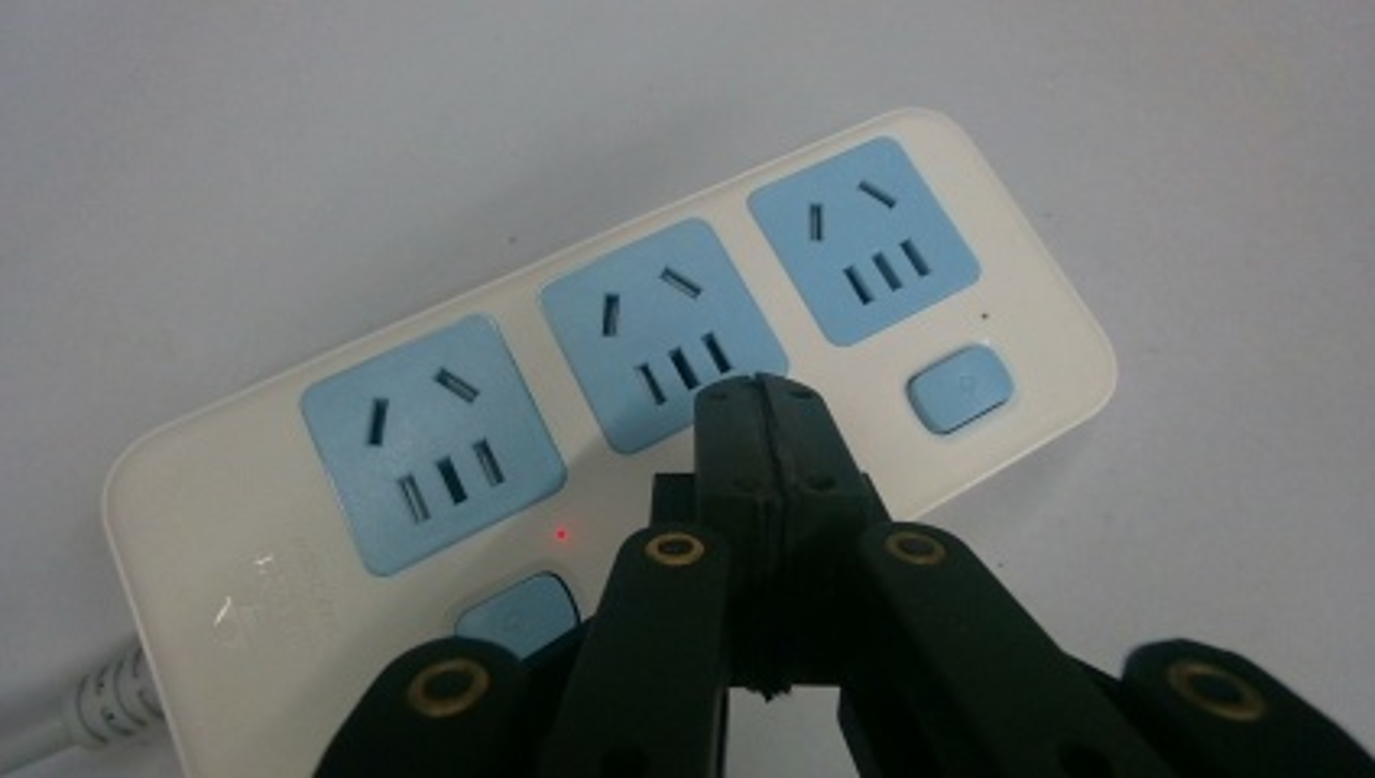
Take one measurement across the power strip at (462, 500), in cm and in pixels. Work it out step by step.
True size ≈ 16.6 cm
Endpoints: (143, 636), (1045, 254)
Apparent size = √((1045 - 143)² + (636 - 254)²) = 980 px
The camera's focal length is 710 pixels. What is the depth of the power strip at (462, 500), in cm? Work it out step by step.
Distance from the camera = focal length · true size / apparent size = 710 · 16.6 / 980 = 12.0 cm
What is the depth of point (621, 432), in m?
0.12
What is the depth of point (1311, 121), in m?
0.18
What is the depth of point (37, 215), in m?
0.15
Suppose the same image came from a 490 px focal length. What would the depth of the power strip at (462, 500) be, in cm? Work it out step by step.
Distance from the camera = focal length · true size / apparent size = 490 · 16.6 / 980 = 8.3 cm
